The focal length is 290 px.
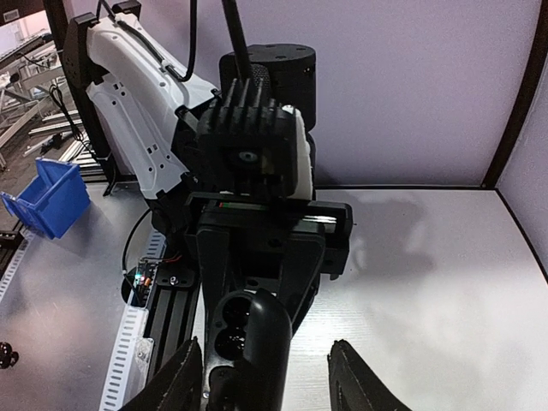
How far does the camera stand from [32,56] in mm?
513

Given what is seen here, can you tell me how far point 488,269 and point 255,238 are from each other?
1.783 feet

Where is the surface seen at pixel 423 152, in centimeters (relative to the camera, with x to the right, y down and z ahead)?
(37.4, -12.6, 62.3)

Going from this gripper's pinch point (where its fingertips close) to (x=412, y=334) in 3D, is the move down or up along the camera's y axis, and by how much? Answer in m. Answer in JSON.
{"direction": "down", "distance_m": 0.149}

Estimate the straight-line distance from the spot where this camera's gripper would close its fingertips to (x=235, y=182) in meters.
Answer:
0.072

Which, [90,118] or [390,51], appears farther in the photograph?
[90,118]

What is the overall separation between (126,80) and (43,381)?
1.605 ft

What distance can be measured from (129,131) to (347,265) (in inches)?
16.27

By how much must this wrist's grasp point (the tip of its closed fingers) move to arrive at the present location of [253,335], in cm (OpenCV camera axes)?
(-0.5, -0.5, 0.5)

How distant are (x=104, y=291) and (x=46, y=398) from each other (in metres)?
0.230

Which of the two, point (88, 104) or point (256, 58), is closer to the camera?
point (256, 58)

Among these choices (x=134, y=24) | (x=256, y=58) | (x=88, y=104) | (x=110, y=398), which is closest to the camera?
(x=256, y=58)

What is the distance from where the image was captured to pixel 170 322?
1.402 feet

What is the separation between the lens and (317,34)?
46.2cm

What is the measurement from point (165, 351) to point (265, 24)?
0.569 metres

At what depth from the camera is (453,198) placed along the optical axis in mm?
604

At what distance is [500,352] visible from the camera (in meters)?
0.335

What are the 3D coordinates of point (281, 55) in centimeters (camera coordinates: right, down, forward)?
(1.0, -10.1, 17.9)

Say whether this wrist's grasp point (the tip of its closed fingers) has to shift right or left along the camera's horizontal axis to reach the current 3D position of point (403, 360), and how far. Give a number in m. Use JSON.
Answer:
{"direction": "right", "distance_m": 0.204}

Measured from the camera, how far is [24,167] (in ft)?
7.383

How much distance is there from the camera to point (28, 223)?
0.573 metres

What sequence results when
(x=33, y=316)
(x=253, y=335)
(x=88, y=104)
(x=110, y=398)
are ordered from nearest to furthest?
(x=253, y=335)
(x=110, y=398)
(x=33, y=316)
(x=88, y=104)

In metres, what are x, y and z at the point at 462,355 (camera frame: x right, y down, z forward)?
(0.309, 0.236, 0.348)

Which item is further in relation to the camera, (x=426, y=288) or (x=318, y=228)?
(x=426, y=288)

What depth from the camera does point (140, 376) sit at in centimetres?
35.8

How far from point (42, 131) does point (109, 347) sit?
113.2 centimetres

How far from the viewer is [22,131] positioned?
2955mm
